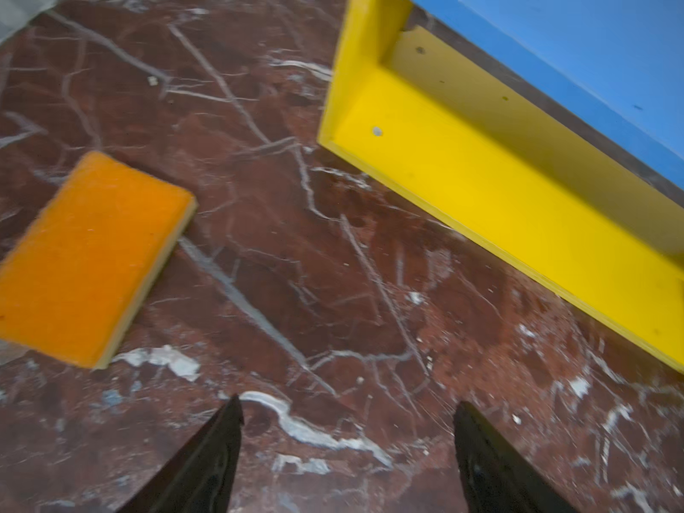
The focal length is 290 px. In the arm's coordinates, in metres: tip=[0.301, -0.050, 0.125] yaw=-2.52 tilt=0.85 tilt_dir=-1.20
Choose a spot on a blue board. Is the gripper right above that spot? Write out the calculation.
Blue board: at (649, 66)
Going straight down, the gripper lands at: (297, 393)
Offset right in the image: about 0.179 m
Offset up in the image: about 0.172 m
Image right, in the arm's axes = (cos(yaw), sin(yaw)) = (cos(-2.52), sin(-2.52)) = (-0.813, -0.582)
Image up, in the arm's axes = (-sin(yaw), cos(yaw)) = (0.582, -0.813)
Move = offset right * image right + offset up * image up = 0.179 * (-0.813, -0.582) + 0.172 * (0.582, -0.813) = (-0.045, -0.244) m
Target = tip + move = (0.301, -0.050) + (-0.045, -0.244) = (0.256, -0.294) m
Distance to move = sqrt((-0.045)^2 + (-0.244)^2) = 0.248 m
Lined up (within 0.02 m)? 0.248 >= 0.02, so no
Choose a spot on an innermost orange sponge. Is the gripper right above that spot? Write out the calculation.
Innermost orange sponge: at (59, 300)
Going straight down, the gripper lands at: (297, 393)
Offset right in the image: about -0.141 m
Offset up in the image: about 0.051 m
Image right, in the arm's axes = (cos(yaw), sin(yaw)) = (cos(-2.52), sin(-2.52)) = (-0.813, -0.582)
Image up, in the arm's axes = (-sin(yaw), cos(yaw)) = (0.582, -0.813)
Move = offset right * image right + offset up * image up = -0.141 * (-0.813, -0.582) + 0.051 * (0.582, -0.813) = (0.144, 0.041) m
Target = tip + move = (0.301, -0.050) + (0.144, 0.041) = (0.445, -0.009) m
Distance to move = sqrt(0.144^2 + 0.041^2) = 0.150 m
Lined up (within 0.02 m)? 0.150 >= 0.02, so no
